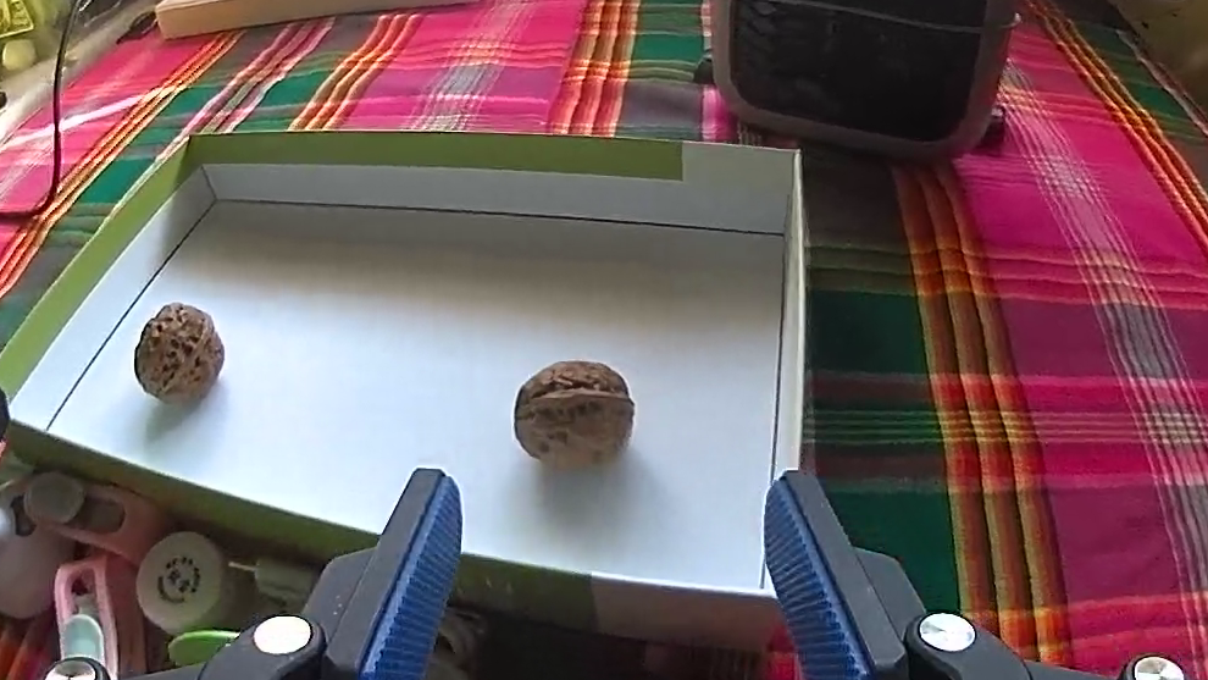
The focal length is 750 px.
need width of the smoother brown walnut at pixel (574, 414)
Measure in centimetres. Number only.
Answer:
2.9
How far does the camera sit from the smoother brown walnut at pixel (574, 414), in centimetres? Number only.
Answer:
17.7
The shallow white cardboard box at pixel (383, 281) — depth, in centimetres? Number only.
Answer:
24.5
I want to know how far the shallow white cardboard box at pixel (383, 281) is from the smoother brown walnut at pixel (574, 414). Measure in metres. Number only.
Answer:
0.102
